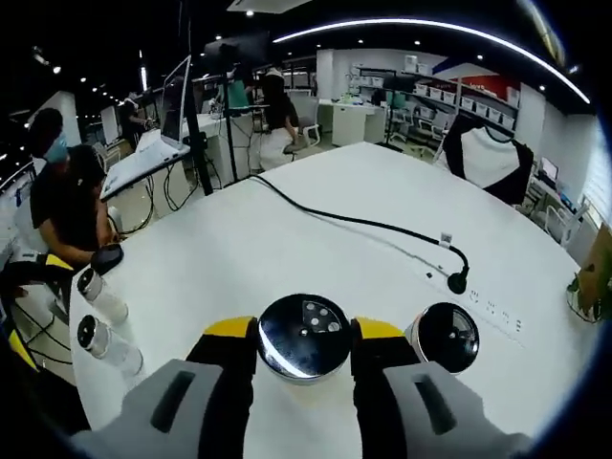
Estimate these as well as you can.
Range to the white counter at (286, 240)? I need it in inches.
13.2in
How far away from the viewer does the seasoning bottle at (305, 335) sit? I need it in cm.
10.0cm
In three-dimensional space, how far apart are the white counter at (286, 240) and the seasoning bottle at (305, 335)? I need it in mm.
240mm
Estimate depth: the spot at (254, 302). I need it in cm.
24.3cm
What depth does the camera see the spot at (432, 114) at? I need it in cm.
322.2cm
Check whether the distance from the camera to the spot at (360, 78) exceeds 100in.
Yes
